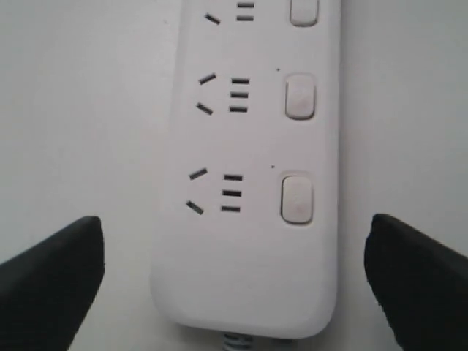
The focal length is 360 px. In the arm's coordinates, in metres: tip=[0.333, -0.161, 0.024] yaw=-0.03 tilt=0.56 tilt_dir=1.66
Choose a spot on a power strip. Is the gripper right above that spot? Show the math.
Power strip: at (248, 242)
Spot straight below the gripper: (239, 252)
Error right in the image ≈ 0.003 m
Error up in the image ≈ 0.003 m
Image right, in the arm's axes = (cos(yaw), sin(yaw)) = (cos(-0.03), sin(-0.03)) = (1.000, -0.030)
Image up, in the arm's axes = (-sin(yaw), cos(yaw)) = (0.030, 1.000)
Move = error right × image right + error up × image up = 0.003 × (1.000, -0.030) + 0.003 × (0.030, 1.000) = (0.003, 0.003) m
New position = tip + move = (0.333, -0.161) + (0.003, 0.003) = (0.336, -0.158) m
Distance to move = √(0.003² + 0.003²) = 0.004 m
Lined up (within 0.02 m)? 0.004 < 0.02, so yes
